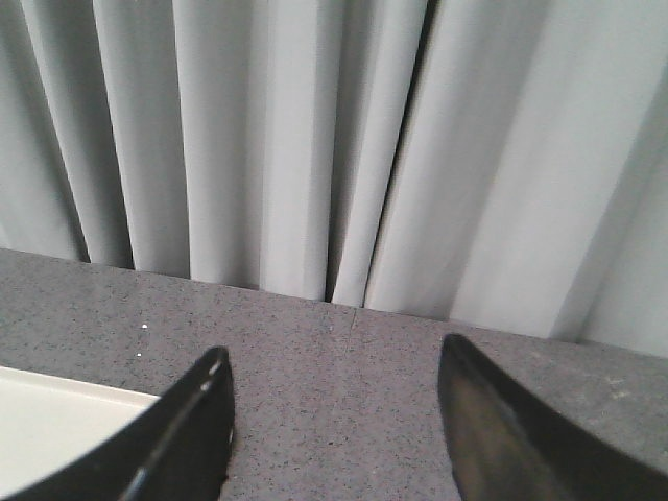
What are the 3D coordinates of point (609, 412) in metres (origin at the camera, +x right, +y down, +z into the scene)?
(0.296, 0.185, 0.552)

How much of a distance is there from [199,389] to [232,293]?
59.9 centimetres

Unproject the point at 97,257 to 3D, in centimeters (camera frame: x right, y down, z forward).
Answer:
(-32.5, 2.6, 72.1)

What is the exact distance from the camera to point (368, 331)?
2.080ft

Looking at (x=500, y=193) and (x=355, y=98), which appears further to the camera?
(x=500, y=193)

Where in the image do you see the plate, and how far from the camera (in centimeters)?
(52, 419), 49.4 centimeters

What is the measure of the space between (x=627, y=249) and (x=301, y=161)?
39.7 cm

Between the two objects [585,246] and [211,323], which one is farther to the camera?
[211,323]

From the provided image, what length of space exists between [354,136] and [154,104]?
243 millimetres

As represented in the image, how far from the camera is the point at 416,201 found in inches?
22.85

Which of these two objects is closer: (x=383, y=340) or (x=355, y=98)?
(x=355, y=98)

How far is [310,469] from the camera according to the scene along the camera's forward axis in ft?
1.545

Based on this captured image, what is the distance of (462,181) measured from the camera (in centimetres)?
59.2

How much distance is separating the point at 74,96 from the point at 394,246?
0.417 metres

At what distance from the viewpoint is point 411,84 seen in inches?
21.77

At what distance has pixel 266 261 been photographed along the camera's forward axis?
68.4 cm

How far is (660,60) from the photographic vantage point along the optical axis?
46.8 cm

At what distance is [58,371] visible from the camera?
547 millimetres
